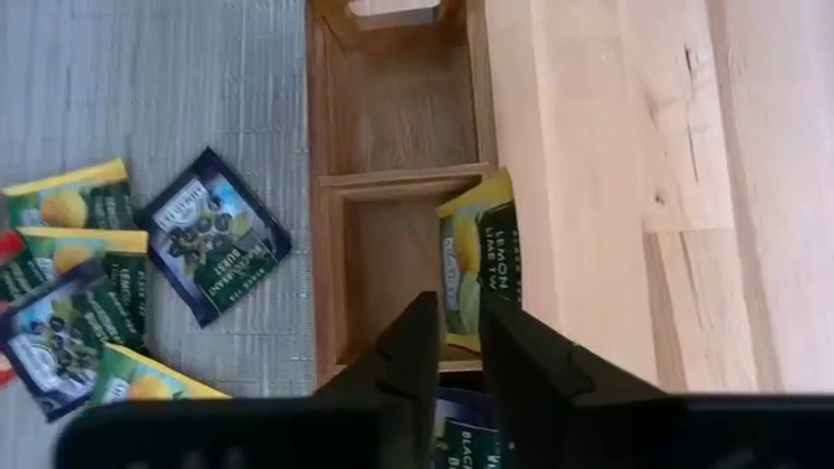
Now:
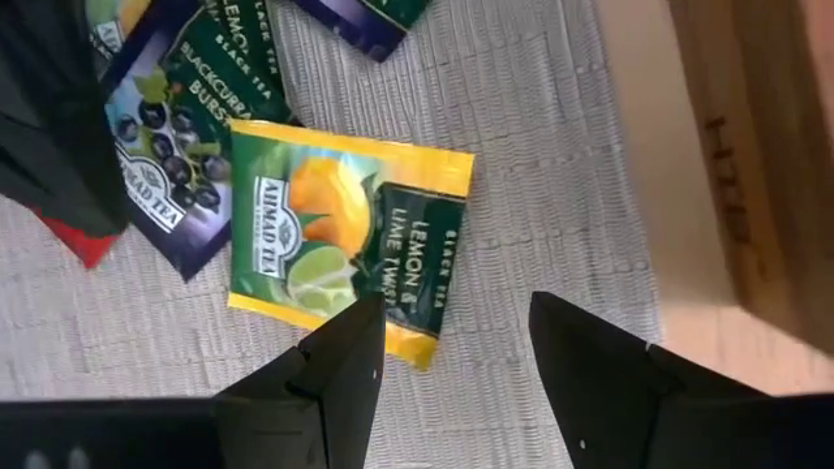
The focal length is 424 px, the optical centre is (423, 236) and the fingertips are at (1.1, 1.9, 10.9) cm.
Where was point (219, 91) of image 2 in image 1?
[103, 321]
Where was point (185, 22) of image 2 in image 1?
[93, 280]
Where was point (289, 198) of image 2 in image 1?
[128, 394]
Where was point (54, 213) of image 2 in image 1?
out of view
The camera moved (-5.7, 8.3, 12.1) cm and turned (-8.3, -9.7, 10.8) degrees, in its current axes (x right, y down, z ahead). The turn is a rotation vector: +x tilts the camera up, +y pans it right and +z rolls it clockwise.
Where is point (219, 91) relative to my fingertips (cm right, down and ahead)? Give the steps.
In image 1: (103, 321)
Lens distortion: small
With the camera's turn undone = (103, 321) rotated by (8.3, 9.7, -10.8) degrees = (223, 298)
Disparity in y = 298 − 91 = 207 px
Pixels from centre = 298 − 236 = 62 px
Depth = (focal length × move down − pixels from centre × move ahead) / disparity = (424 × 8.3 − 62 × 12.1) / 207 = (3519.2 − 750.2) / 207 = 2769 / 207 = 13.4 cm
Right of the camera = (x − centre x) × depth / focal length = (219 − 423) × 13.4 / 424 = -6.4 cm
Down from the camera = (y − centre y) × depth / focal length = (91 − 236) × 13.4 / 424 = -4.6 cm
Offset = (right, down, depth) − fingertips = (-6.4, -4.6, 13.4) − (1.1, 1.9, 10.9) = (-7.5, -6.5, 2.5) cm
Between the fingers? no
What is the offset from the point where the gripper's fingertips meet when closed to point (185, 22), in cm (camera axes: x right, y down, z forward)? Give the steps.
In image 1: (93, 280)
Lens distortion: small
With the camera's turn undone = (93, 280) rotated by (8.3, 9.7, -10.8) degrees = (205, 265)
Disparity in y = 265 − 22 = 243 px
Pixels from centre = 265 − 236 = 29 px
Depth = (focal length × move down − pixels from centre × move ahead) / disparity = (424 × 8.3 − 29 × 12.1) / 243 = (3519.2 − 350.9) / 243 = 3168.3 / 243 = 13.0 cm
Right of the camera ≈ -7.4 cm
Down from the camera ≈ -6.7 cm
Offset = (right, down, depth) − fingertips = (-7.4, -6.7, 13.0) − (1.1, 1.9, 10.9) = (-8.5, -8.6, 2.1) cm
Between the fingers? no
